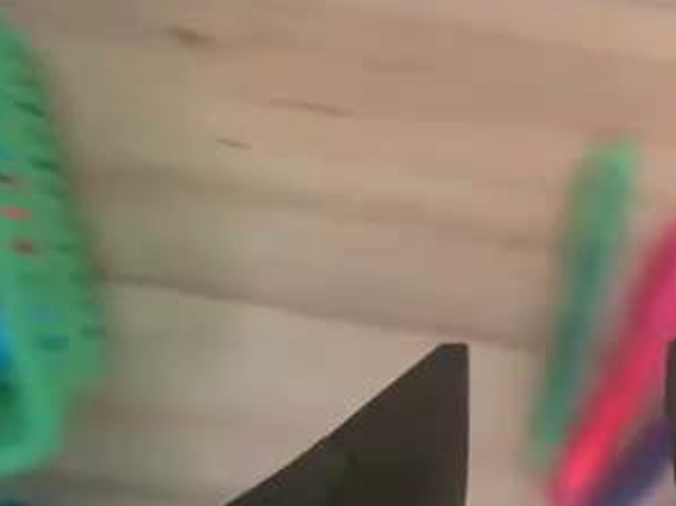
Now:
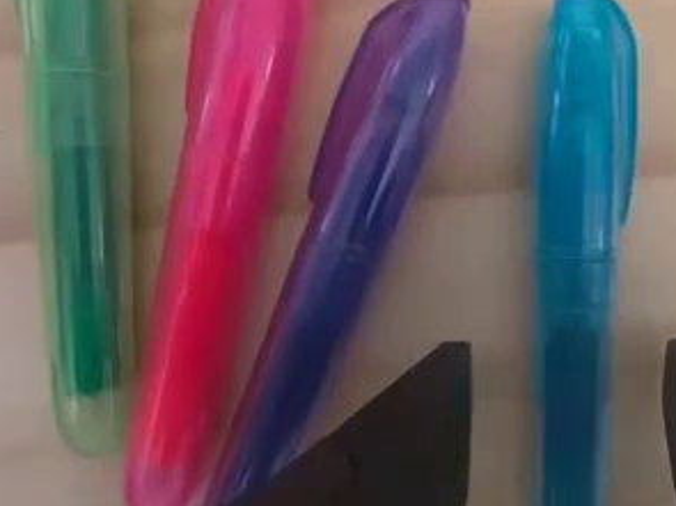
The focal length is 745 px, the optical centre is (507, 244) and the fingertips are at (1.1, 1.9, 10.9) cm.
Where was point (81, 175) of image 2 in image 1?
[574, 331]
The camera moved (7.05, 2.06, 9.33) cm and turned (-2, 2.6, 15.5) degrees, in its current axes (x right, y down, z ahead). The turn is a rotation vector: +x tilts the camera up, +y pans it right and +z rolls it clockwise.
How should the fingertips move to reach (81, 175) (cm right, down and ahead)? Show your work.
Same point in image 1: (574, 331)
Lens distortion: small
Without the rotation = (574, 331) rotated by (2, -2.6, -15.5) degrees = (557, 288)
Disparity in x = 557 - 81 = 476 px
Pixels from centre = 557 - 507 = 50 px
Depth = (focal length * move right - pixels from centre * move ahead) / disparity = (745 * 7.05 - 50 * 9.33) / 476 = (5252.25 - 466.5) / 476 = 4785.75 / 476 = 10.1 cm
Right of the camera = (x - centre x) * depth / focal length = (81 - 507) * 10.1 / 745 = -5.8 cm
Down from the camera = (y - centre y) * depth / focal length = (175 - 244) * 10.1 / 745 = -0.9 cm
Offset = (right, down, depth) - fingertips = (-5.8, -0.9, 10.1) - (1.1, 1.9, 10.9) = (-6.9, -2.8, -0.8) cm
If I closed now, would that point be between the fingertips? no
